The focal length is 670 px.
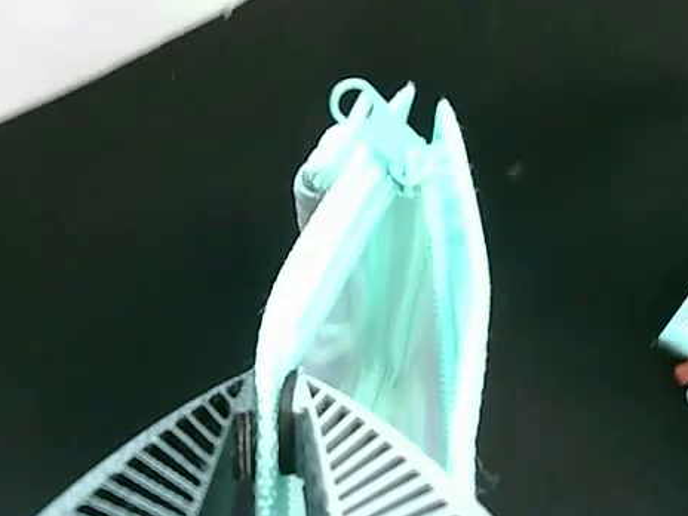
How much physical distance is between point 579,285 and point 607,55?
130 millimetres

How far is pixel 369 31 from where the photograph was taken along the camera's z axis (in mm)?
456

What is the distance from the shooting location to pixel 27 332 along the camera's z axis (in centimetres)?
51.3

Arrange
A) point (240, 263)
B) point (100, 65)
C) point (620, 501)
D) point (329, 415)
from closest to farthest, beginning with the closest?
1. point (329, 415)
2. point (620, 501)
3. point (240, 263)
4. point (100, 65)

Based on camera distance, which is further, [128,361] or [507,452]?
[128,361]

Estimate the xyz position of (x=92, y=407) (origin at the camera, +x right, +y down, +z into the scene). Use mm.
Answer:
(-174, 103, 454)

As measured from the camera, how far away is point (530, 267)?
0.350 meters

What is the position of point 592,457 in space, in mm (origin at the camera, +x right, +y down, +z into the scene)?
(113, 91, 305)

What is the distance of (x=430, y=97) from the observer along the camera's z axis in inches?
16.33

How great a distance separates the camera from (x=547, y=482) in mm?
310

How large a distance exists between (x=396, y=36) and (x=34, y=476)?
388 mm

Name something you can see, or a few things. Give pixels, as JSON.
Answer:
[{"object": "pouch", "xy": [393, 279]}]

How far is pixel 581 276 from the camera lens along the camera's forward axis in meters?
0.337

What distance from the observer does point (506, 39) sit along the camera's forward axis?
1.329ft

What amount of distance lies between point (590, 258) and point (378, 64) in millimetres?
191

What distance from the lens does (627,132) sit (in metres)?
0.353

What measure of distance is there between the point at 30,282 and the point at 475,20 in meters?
0.387

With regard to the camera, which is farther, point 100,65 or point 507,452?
point 100,65
